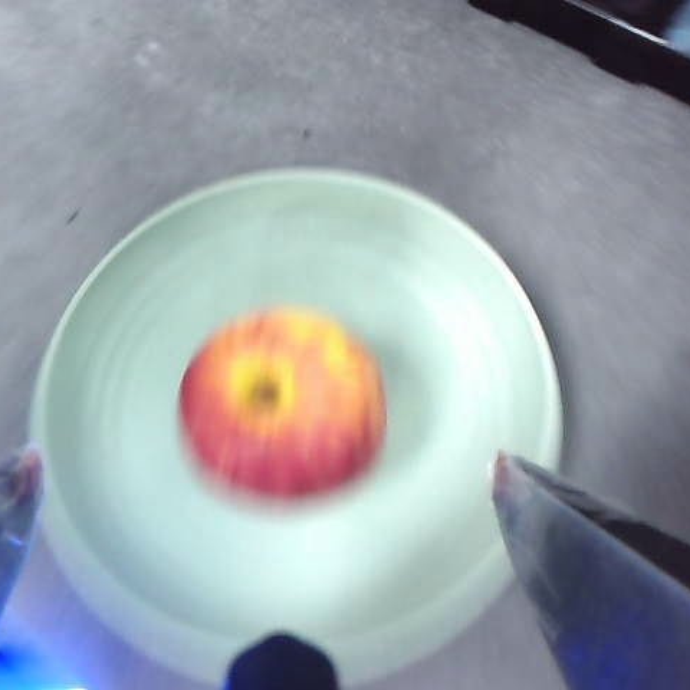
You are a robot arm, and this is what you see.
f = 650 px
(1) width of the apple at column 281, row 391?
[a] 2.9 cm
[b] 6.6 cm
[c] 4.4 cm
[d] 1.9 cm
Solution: b
